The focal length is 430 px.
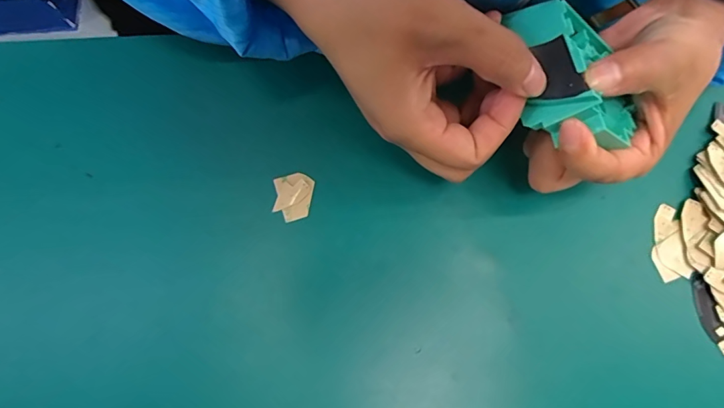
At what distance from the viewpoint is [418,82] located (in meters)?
0.195

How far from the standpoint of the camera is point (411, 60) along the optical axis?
0.188m

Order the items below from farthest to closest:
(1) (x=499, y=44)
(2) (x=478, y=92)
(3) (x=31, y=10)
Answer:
(3) (x=31, y=10), (2) (x=478, y=92), (1) (x=499, y=44)

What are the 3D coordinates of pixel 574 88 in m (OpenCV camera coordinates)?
(0.095, -0.052, 0.194)

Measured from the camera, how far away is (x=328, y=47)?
198 mm

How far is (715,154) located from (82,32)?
1.324m

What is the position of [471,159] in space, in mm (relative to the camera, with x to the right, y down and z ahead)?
(54, -22, 213)

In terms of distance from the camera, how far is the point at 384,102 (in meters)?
0.195

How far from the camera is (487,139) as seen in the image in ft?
0.694

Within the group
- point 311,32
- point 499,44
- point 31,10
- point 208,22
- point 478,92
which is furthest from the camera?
point 31,10

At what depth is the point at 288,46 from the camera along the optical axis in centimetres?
24.9

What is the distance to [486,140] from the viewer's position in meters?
0.212

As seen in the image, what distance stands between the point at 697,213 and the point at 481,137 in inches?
6.55

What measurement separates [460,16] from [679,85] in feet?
0.403

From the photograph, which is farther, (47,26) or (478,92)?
(47,26)

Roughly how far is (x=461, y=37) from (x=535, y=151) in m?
0.095

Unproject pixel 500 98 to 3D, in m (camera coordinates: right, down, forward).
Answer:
(0.067, -0.051, 0.209)

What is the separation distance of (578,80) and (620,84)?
1.8 centimetres

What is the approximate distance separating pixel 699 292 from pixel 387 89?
0.755ft

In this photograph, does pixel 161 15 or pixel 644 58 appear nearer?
pixel 644 58

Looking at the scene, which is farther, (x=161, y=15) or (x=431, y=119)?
(x=161, y=15)

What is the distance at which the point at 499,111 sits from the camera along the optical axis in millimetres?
210

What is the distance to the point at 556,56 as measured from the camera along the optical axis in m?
0.201
